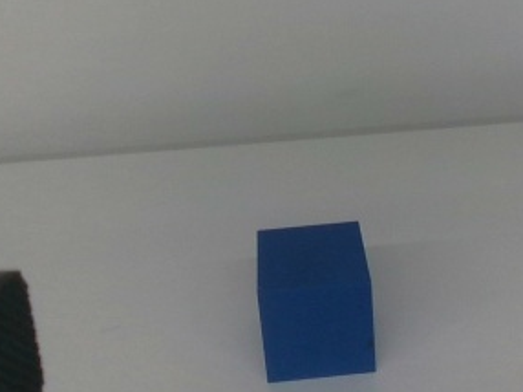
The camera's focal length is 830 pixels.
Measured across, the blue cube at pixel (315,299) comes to 5cm.
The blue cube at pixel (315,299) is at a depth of 35cm.
